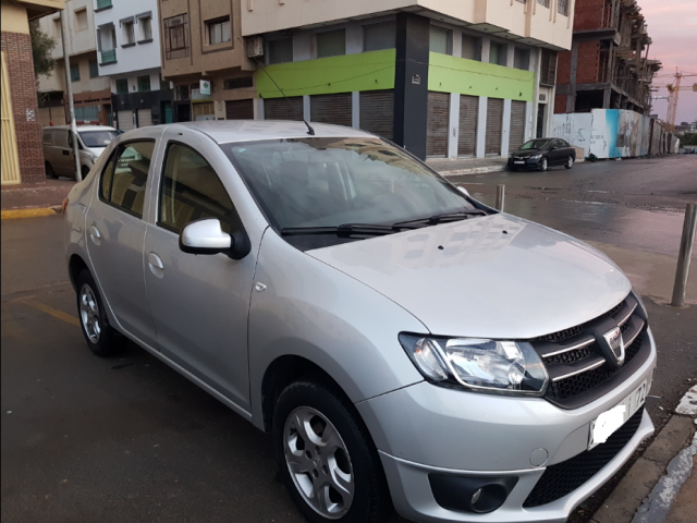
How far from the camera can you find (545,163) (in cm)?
2581

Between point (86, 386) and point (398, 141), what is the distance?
20516 mm

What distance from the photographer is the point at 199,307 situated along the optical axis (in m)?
2.92

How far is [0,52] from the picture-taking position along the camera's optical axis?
3.76 feet

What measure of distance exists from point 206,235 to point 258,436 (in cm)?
134

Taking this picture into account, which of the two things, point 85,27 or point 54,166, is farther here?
point 85,27

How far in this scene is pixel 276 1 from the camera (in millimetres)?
24656

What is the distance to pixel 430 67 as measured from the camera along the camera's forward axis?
24016 millimetres

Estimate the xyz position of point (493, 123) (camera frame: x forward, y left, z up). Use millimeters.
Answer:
(29094, -7318, 6935)

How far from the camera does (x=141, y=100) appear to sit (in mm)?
34500

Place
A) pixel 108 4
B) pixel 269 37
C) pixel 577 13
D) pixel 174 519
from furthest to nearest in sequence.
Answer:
pixel 577 13, pixel 108 4, pixel 269 37, pixel 174 519

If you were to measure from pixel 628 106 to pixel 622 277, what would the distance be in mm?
67729

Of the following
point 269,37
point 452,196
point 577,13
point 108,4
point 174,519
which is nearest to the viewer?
point 174,519

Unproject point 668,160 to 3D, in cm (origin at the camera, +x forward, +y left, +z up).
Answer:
(3850, -2129, 671)

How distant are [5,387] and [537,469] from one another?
170 centimetres

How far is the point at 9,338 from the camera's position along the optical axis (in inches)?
43.6

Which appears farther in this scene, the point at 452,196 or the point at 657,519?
the point at 452,196

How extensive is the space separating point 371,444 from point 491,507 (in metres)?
0.48

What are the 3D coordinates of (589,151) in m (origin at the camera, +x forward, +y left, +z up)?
(39.16, -16.34, 7.41)

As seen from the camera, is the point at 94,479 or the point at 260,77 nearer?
the point at 94,479

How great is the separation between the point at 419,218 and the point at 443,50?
23.9 meters

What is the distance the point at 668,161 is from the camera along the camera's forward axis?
36.4 metres

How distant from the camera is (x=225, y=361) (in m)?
2.83
